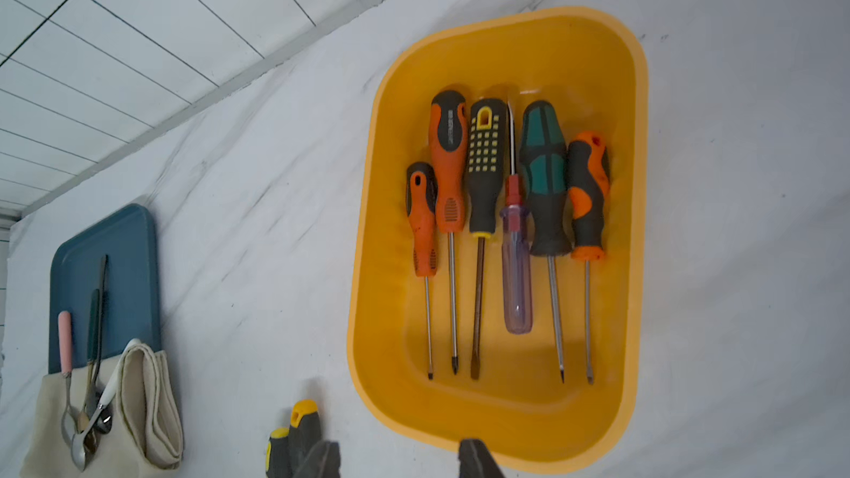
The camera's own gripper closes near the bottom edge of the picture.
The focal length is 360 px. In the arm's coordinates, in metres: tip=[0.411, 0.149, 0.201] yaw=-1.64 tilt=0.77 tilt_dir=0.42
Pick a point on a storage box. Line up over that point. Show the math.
Storage box: pixel (510, 411)
Going straight down, the gripper lands at: (505, 380)
Offset right in the picture ≈ 0.003 m
Offset up in the picture ≈ -0.019 m
Picture right, in the arm's axes = (cos(yaw), sin(yaw)) = (cos(-1.64), sin(-1.64)) = (-0.069, -0.998)
Picture up, in the arm's axes = (-sin(yaw), cos(yaw)) = (0.998, -0.069)
Move = offset right × picture right + offset up × picture up = 0.003 × (-0.069, -0.998) + (-0.019) × (0.998, -0.069) = (-0.019, -0.002) m
Goal = tip + move = (0.411, 0.149) + (-0.019, -0.002) = (0.392, 0.147) m
Length of the move = √((-0.019)² + (-0.002)²) = 0.019 m
Lined up already (within 0.02 m)? 0.019 < 0.02, so yes
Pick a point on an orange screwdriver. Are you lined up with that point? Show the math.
Orange screwdriver: pixel (447, 153)
Going straight down, the gripper lands at: (505, 380)
Offset right in the picture ≈ -0.030 m
Offset up in the picture ≈ 0.151 m
Picture right, in the arm's axes = (cos(yaw), sin(yaw)) = (cos(-1.64), sin(-1.64)) = (-0.069, -0.998)
Picture up, in the arm's axes = (-sin(yaw), cos(yaw)) = (0.998, -0.069)
Move = offset right × picture right + offset up × picture up = -0.030 × (-0.069, -0.998) + 0.151 × (0.998, -0.069) = (0.153, 0.020) m
Goal = tip + move = (0.411, 0.149) + (0.153, 0.020) = (0.564, 0.169) m
Length of the move = √(0.153² + 0.020²) = 0.154 m
Lined up (within 0.02 m)? 0.154 ≥ 0.02, so no
